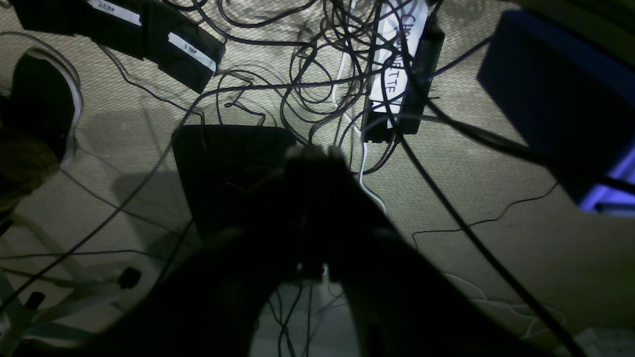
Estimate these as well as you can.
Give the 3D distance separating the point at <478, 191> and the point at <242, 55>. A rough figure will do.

Around 66 cm, point to point.

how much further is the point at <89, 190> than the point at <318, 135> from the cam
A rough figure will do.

Depth difference is 15 cm.

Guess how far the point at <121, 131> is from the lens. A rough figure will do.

Around 76 cm.

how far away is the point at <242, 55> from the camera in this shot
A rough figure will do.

That's 63 cm.

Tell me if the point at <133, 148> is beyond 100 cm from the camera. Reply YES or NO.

NO

